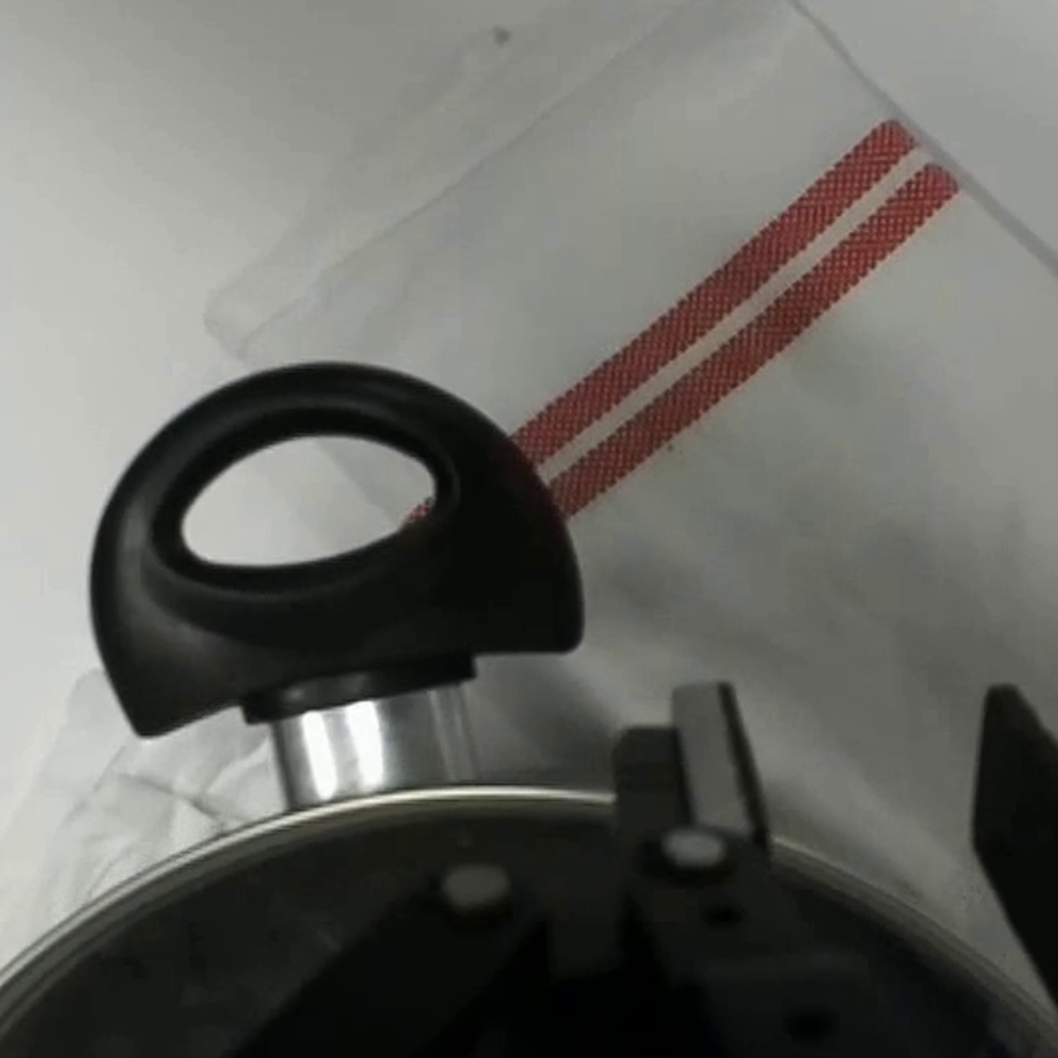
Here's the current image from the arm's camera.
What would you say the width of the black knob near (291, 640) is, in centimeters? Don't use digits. Eight centimetres.
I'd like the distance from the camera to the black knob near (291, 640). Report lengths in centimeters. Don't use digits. Twenty-four centimetres.
